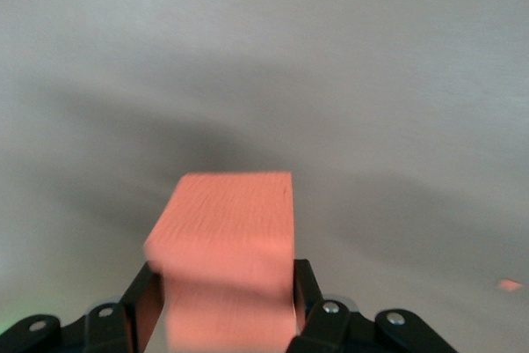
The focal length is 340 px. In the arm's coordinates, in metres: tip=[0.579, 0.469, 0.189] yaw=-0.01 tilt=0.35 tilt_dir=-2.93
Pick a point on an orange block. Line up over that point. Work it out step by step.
Orange block: pixel (230, 237)
Spot straight below the gripper: (227, 274)
Offset right in the image ≈ 0.010 m
Offset up in the image ≈ 0.028 m
Image right, in the arm's axes = (cos(yaw), sin(yaw)) = (cos(-0.01), sin(-0.01)) = (1.000, -0.010)
Image up, in the arm's axes = (-sin(yaw), cos(yaw)) = (0.010, 1.000)
Move = offset right × image right + offset up × image up = 0.010 × (1.000, -0.010) + 0.028 × (0.010, 1.000) = (0.010, 0.028) m
New position = tip + move = (0.579, 0.469) + (0.010, 0.028) = (0.589, 0.497) m
Length of the move = √(0.010² + 0.028²) = 0.030 m
Lined up before moving (within 0.02 m)? 0.030 ≥ 0.02, so no
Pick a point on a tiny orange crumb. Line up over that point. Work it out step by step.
Tiny orange crumb: pixel (509, 284)
Spot straight below the gripper: (227, 274)
Offset right in the image ≈ 0.189 m
Offset up in the image ≈ -0.087 m
Image right, in the arm's axes = (cos(yaw), sin(yaw)) = (cos(-0.01), sin(-0.01)) = (1.000, -0.010)
Image up, in the arm's axes = (-sin(yaw), cos(yaw)) = (0.010, 1.000)
Move = offset right × image right + offset up × image up = 0.189 × (1.000, -0.010) + (-0.087) × (0.010, 1.000) = (0.188, -0.089) m
New position = tip + move = (0.579, 0.469) + (0.188, -0.089) = (0.767, 0.380) m
Length of the move = √(0.188² + (-0.089)²) = 0.208 m
Lined up before moving (within 0.02 m)? 0.208 ≥ 0.02, so no
